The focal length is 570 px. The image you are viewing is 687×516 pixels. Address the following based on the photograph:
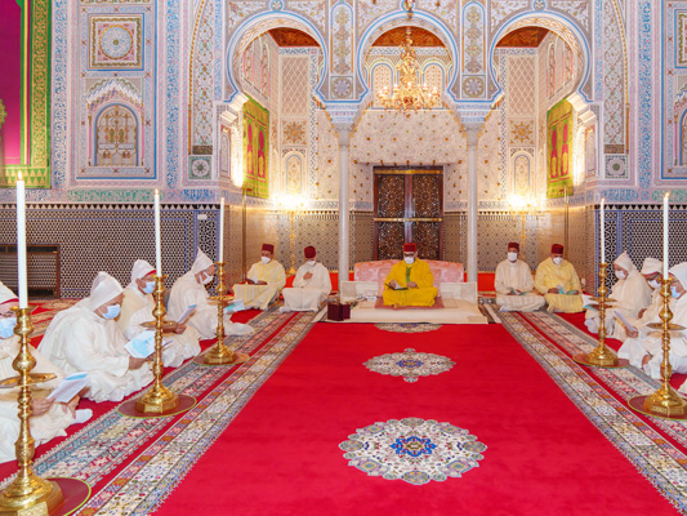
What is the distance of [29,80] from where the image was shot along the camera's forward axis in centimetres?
801

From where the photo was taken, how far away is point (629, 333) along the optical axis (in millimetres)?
4184

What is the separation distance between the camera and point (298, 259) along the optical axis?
1198cm

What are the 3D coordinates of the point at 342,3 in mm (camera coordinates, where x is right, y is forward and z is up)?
(-16, 7638, 3392)

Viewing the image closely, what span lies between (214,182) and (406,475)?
616 centimetres

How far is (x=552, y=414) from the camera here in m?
3.21

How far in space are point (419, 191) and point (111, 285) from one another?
9.43 m

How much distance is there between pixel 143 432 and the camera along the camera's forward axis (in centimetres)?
300

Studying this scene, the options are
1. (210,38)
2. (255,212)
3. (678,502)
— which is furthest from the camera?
(255,212)

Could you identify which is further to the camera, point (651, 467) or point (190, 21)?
point (190, 21)

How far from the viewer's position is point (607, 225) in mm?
7803

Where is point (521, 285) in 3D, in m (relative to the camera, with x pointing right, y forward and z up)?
(2.40, 7.70, -0.37)

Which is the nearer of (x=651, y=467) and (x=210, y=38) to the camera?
(x=651, y=467)

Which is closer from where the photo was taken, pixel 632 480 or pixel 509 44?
pixel 632 480

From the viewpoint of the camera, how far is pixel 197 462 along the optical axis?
8.61 feet

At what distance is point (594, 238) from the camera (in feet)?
26.1

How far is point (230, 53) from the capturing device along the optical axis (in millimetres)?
7828

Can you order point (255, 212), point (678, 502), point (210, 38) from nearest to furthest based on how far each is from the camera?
point (678, 502), point (210, 38), point (255, 212)

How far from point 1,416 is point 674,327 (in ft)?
11.3

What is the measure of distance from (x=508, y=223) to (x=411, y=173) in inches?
90.1

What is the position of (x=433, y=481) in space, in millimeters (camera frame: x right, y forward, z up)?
(381, 2412, -944)

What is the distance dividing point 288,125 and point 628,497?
417 inches

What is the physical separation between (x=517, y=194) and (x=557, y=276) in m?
4.73
